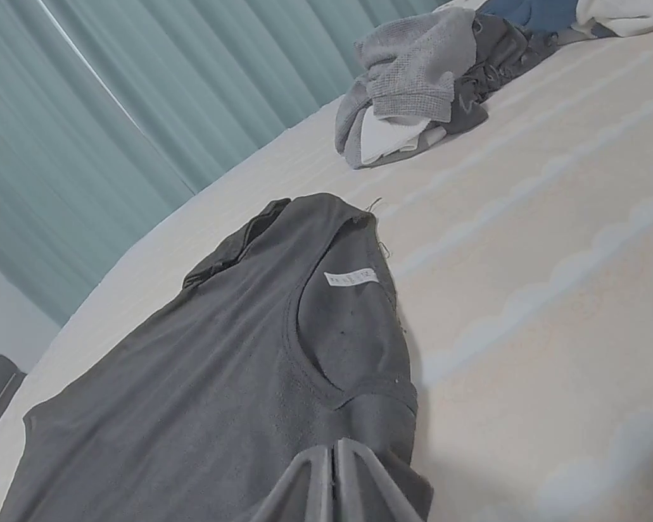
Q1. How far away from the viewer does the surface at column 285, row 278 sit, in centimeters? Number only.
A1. 27.6

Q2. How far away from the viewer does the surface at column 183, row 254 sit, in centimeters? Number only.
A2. 60.0

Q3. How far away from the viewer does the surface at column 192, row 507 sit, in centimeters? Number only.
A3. 13.6

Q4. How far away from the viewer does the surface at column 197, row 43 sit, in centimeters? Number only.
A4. 134.1

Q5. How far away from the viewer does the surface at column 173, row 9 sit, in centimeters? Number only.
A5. 123.7

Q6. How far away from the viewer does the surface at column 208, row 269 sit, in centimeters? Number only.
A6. 37.1

